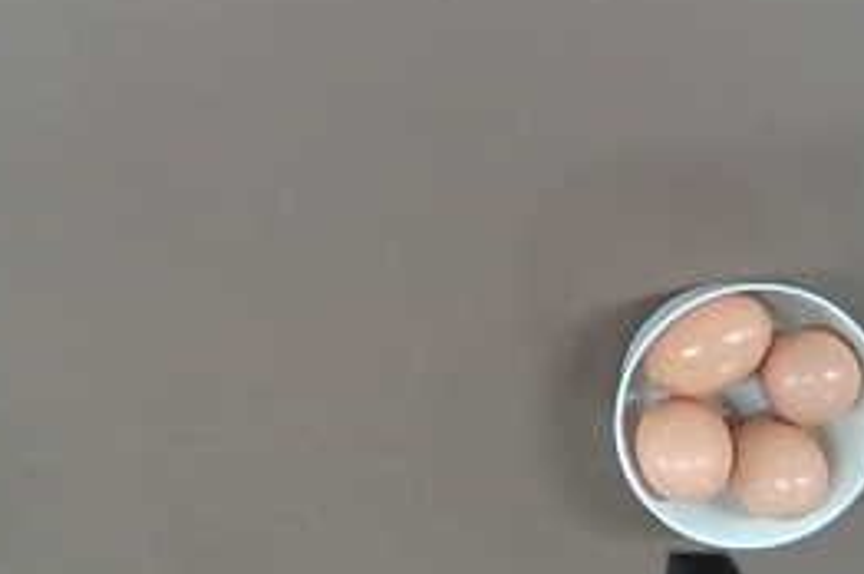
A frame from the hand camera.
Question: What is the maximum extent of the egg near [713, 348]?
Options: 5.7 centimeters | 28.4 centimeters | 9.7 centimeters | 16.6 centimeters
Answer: 5.7 centimeters

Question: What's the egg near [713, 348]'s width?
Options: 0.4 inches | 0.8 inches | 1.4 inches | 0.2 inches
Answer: 1.4 inches

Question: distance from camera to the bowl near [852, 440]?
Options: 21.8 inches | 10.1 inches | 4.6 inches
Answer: 21.8 inches

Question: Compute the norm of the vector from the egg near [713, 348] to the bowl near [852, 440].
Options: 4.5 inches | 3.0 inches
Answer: 3.0 inches

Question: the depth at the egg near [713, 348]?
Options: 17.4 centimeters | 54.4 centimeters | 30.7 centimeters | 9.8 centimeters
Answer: 54.4 centimeters

